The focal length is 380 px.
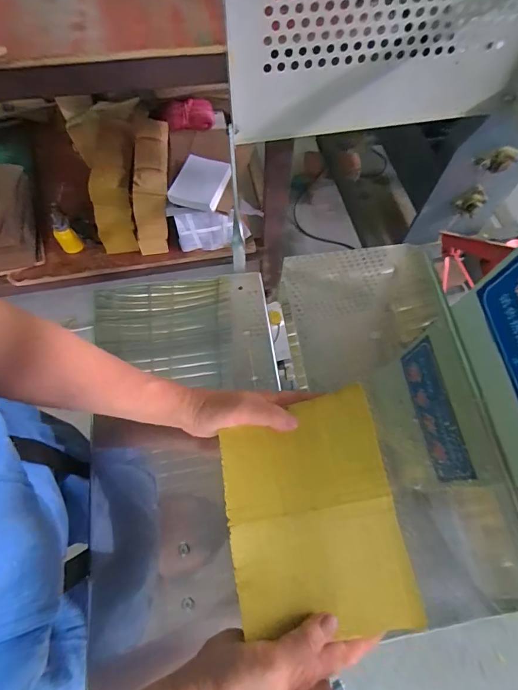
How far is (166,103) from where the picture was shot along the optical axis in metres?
1.035

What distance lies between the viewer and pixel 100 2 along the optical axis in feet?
2.165

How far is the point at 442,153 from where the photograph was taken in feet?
3.357

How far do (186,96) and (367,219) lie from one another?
1140 mm

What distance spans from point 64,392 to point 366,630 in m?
0.345

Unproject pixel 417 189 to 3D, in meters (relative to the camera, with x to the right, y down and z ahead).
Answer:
(0.461, -0.454, 1.121)

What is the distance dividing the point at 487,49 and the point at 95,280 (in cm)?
97.0

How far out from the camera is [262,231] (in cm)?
109.9

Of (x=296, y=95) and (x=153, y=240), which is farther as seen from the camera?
(x=153, y=240)

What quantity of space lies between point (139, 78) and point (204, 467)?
0.696 meters

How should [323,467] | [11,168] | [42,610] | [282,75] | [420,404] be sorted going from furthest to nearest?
1. [11,168]
2. [420,404]
3. [282,75]
4. [323,467]
5. [42,610]

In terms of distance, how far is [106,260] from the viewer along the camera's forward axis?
3.504 feet

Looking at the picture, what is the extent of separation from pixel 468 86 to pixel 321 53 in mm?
244

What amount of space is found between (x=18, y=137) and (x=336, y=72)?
1139mm

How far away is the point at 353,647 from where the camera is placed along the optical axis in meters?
0.332

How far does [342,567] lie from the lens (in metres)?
0.349

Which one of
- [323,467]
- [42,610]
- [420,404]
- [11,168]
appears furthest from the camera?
[11,168]

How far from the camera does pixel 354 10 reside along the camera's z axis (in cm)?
51.0

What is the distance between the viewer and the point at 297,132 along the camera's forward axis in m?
0.616

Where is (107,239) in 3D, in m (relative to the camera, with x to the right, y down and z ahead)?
(-0.403, -0.282, 1.032)

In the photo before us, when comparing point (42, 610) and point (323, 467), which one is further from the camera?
point (323, 467)

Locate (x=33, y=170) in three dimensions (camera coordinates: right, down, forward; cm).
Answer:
(-77.0, -59.8, 133.0)

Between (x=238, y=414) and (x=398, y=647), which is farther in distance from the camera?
(x=398, y=647)
